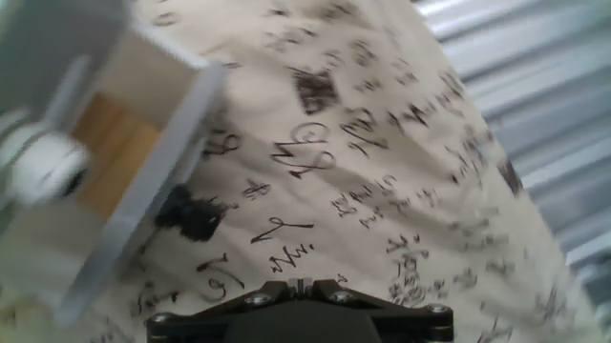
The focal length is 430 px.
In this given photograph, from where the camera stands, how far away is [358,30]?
31.8 centimetres

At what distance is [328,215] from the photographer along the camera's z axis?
1.150 feet

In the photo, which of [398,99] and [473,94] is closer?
[398,99]

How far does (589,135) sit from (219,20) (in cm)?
33.3

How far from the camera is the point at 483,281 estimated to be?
362mm

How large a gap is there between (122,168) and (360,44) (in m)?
0.19

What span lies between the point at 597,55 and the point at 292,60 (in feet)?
0.89

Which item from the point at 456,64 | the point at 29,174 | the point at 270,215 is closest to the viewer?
the point at 29,174

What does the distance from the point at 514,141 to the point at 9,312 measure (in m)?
0.42

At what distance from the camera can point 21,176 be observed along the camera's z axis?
0.17 metres

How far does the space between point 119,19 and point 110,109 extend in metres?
0.06

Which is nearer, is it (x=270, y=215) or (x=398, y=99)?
(x=398, y=99)

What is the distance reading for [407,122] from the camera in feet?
1.07

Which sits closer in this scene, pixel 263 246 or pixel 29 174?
pixel 29 174

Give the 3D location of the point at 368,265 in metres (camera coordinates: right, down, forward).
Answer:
(0.050, 0.080, 0.355)

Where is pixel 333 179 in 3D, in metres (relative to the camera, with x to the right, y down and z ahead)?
(0.021, 0.010, 0.350)

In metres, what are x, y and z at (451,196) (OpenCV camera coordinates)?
(0.112, 0.023, 0.338)

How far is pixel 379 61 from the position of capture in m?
0.32

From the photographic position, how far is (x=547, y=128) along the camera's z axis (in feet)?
1.24

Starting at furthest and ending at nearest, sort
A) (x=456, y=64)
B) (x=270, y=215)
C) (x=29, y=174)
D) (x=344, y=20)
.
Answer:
(x=456, y=64) → (x=270, y=215) → (x=344, y=20) → (x=29, y=174)

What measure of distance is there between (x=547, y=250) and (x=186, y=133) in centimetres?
31.2

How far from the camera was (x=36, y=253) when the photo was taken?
26.4 cm

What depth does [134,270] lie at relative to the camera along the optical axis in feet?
1.09
